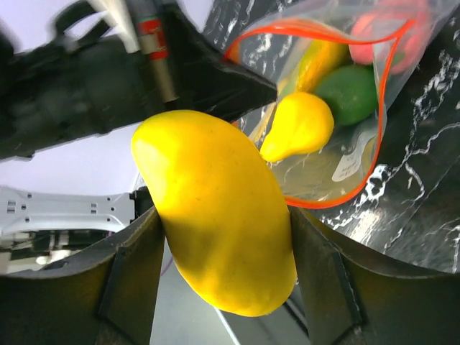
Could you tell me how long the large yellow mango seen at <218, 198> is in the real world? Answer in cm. Looks like 10.3 cm.
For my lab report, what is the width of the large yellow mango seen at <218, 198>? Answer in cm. That'd be about 5.6 cm.
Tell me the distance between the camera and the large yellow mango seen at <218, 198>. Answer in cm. 11.4 cm from the camera.
